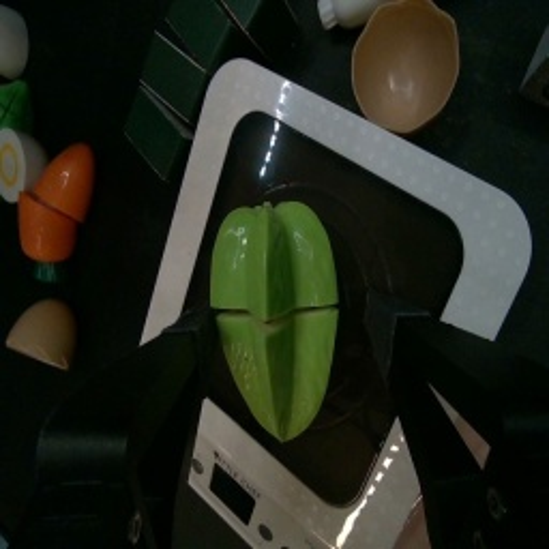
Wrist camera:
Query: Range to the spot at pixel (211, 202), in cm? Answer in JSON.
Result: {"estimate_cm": 21}
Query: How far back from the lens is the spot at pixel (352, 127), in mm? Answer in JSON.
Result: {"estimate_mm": 173}
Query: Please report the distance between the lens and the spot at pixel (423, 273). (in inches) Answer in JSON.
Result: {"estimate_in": 7}
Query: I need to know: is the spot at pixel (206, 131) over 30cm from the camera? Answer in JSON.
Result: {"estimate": false}
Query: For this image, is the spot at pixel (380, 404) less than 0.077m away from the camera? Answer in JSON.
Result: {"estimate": false}
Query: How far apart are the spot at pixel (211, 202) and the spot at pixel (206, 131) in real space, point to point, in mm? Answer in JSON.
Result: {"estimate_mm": 32}
